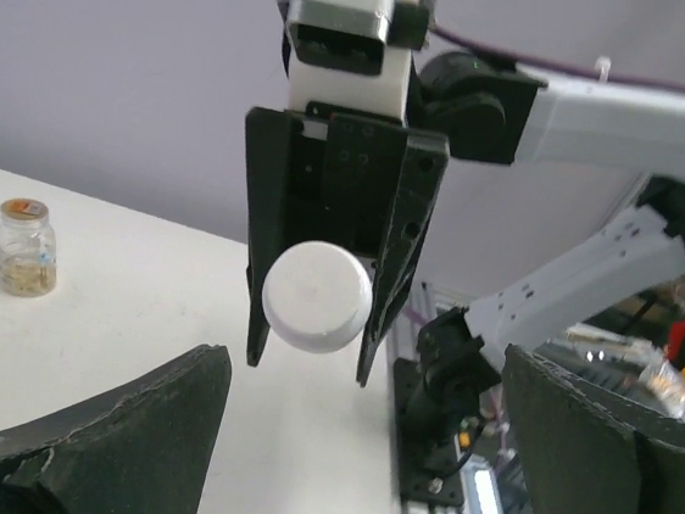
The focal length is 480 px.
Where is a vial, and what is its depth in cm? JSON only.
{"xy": [24, 234], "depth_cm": 46.5}
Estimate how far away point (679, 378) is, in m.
0.80
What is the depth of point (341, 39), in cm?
20.4
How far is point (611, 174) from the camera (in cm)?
70.2
